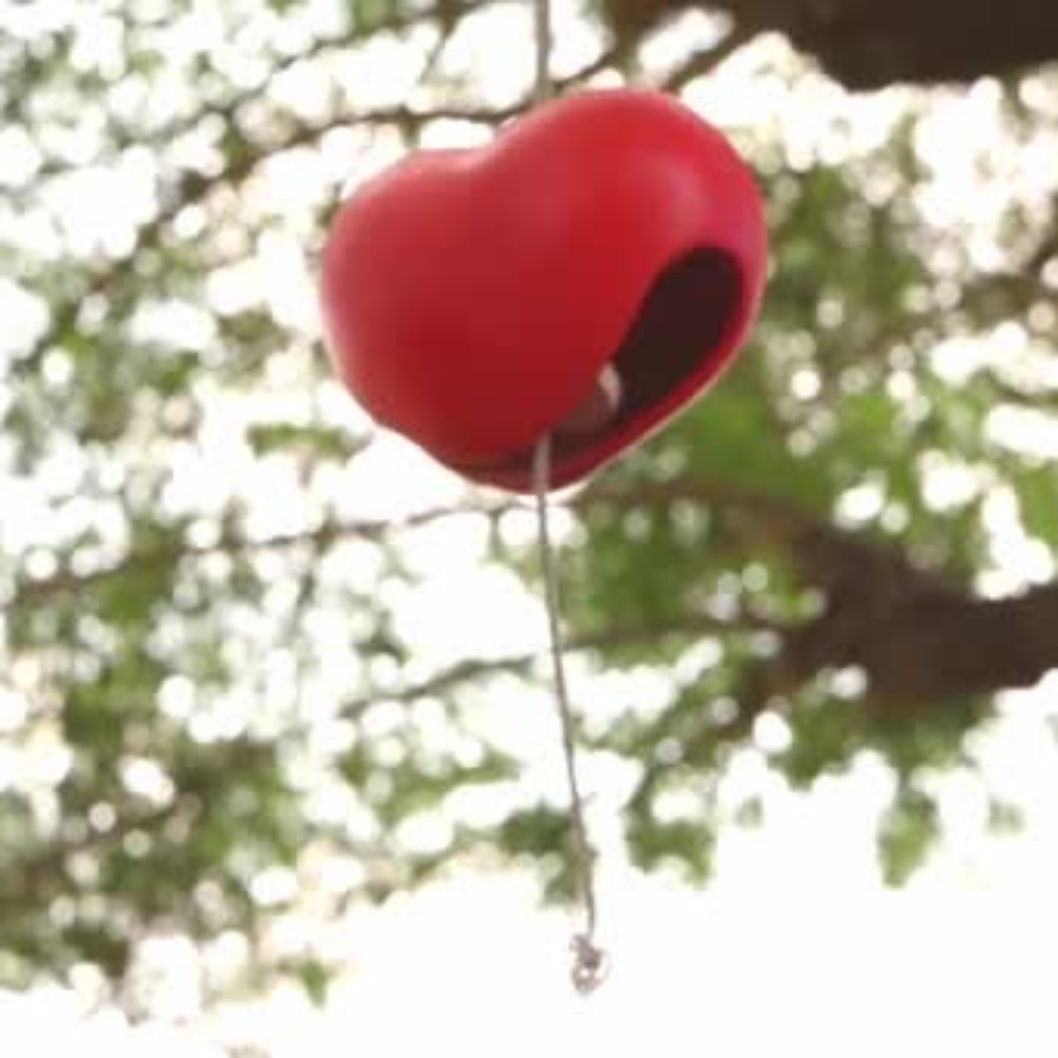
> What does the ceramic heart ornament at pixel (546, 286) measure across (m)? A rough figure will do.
0.08
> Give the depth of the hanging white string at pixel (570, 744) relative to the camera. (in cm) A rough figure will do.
62
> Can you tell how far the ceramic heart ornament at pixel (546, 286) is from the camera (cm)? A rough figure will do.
60
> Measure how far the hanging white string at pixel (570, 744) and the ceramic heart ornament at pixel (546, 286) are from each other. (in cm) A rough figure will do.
8
